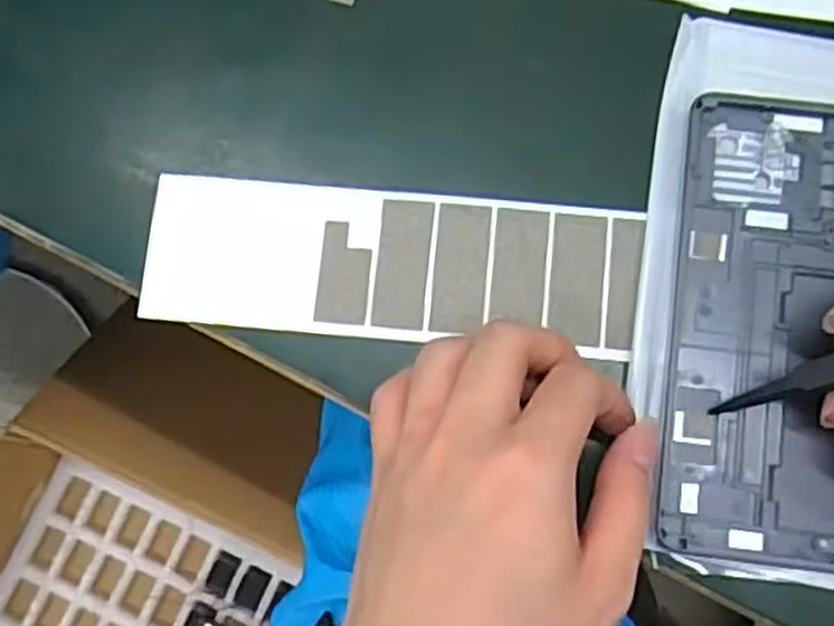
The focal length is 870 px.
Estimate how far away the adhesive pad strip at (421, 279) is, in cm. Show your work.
Edge pixels: (147, 241), (637, 288)
Physical span ≈ 18.6 cm
Span in pixels = sqrt((637 - 147)^2 + (288 - 241)^2) = 492 px
Distance from the camera = focal length * physical span / span in pixels = 870 * 18.6 / 492 = 32.9 cm
